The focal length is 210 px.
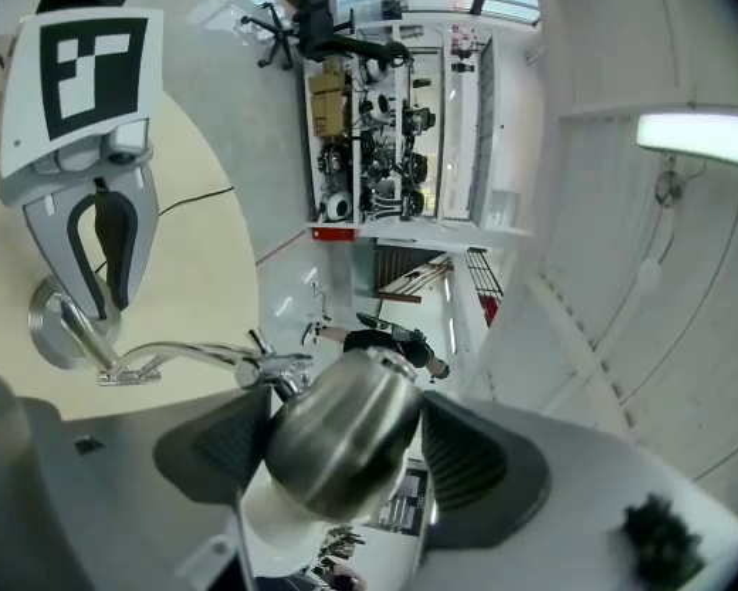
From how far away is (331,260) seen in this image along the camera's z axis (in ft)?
10.487

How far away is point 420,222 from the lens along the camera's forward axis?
2.425m

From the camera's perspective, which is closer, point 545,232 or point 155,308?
point 155,308

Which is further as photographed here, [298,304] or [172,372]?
[298,304]

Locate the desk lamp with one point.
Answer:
(183, 348)

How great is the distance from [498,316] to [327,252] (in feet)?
9.267

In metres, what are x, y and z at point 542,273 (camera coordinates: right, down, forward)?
(2.258, -0.260, 2.386)

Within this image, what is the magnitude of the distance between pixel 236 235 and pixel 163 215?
0.679 ft

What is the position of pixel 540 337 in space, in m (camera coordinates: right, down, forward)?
(2.149, 0.538, 2.318)

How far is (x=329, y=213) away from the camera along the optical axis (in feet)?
7.321

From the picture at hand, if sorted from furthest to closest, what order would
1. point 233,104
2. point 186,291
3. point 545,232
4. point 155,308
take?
point 545,232 > point 233,104 > point 186,291 > point 155,308

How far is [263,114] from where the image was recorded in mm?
1262

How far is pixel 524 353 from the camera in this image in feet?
8.683

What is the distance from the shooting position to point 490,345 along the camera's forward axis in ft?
11.319

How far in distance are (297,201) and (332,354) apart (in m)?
2.859

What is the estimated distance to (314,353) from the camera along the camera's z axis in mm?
3146

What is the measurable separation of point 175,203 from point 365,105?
6.541ft

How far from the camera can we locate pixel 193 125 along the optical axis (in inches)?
11.13
